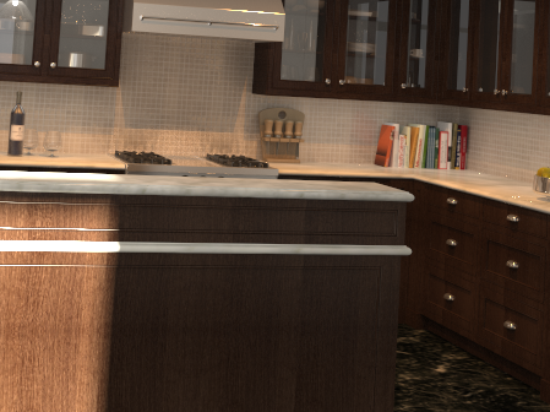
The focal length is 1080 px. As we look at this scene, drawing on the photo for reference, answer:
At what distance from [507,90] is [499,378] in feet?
5.35

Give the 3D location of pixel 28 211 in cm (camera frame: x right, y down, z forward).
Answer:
(-77, 2, 344)

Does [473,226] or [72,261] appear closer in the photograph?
[72,261]

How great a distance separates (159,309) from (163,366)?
0.18 meters

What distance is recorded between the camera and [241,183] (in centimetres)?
377

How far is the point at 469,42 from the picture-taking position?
6.75 metres

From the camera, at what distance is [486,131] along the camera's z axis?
23.5 feet

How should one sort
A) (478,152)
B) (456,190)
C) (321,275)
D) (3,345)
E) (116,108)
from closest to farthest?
(3,345), (321,275), (456,190), (116,108), (478,152)

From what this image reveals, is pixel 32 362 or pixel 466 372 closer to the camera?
pixel 32 362

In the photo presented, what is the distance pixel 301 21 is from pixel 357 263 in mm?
3276

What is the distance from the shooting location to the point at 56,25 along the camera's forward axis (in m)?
6.31

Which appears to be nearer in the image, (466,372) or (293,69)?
(466,372)

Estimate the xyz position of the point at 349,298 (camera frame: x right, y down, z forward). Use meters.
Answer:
(0.25, 0.31, 3.82)

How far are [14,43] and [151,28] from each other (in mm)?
821

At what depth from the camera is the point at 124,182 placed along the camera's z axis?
357cm

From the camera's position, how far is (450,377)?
18.9ft

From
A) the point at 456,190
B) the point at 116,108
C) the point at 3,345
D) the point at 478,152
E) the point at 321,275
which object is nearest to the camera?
the point at 3,345

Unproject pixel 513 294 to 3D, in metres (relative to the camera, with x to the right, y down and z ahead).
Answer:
(1.22, 0.44, 5.73)

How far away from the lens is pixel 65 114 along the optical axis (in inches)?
263

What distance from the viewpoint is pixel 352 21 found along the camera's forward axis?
689 cm

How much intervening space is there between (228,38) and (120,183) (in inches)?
139

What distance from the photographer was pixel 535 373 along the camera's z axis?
219 inches

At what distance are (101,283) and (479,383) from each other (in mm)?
2728
